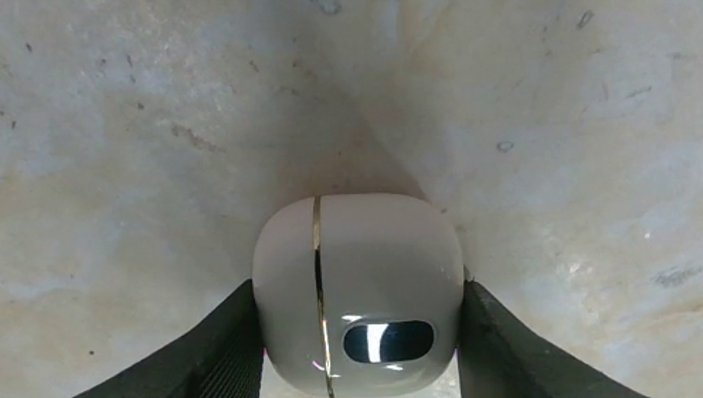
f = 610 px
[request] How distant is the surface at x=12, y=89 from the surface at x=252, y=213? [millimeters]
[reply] 54
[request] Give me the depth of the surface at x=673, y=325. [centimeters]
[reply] 15.7
